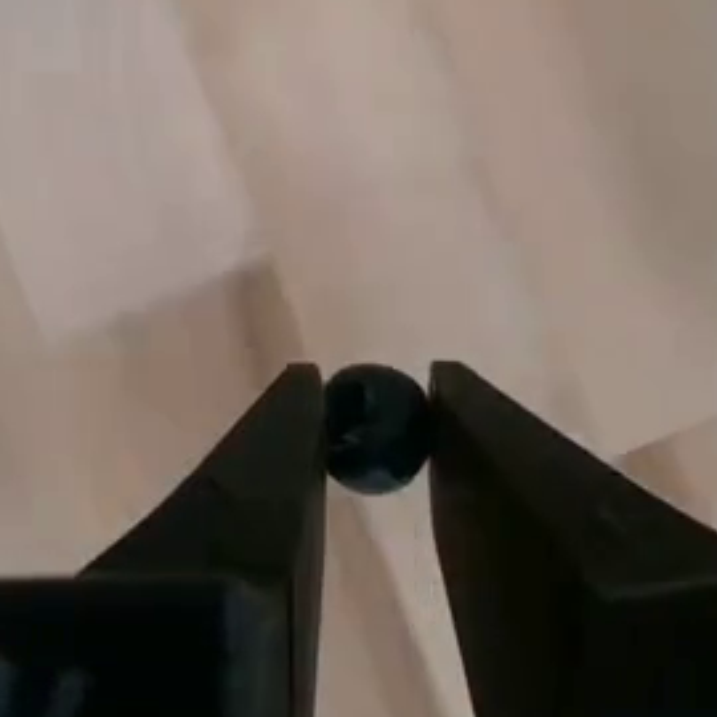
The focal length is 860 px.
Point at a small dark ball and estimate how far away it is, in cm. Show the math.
Location: (373, 397)
Edges: (378, 365), (378, 492)
Size in pixels = 492 − 365 = 127 px
Actual size ≈ 1.5 cm
Depth = focal length × actual size / size in pixels = 860 × 1.5 / 127 = 10.2 cm
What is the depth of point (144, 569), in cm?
5.9
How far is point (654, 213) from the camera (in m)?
0.151
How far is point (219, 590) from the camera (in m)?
0.038
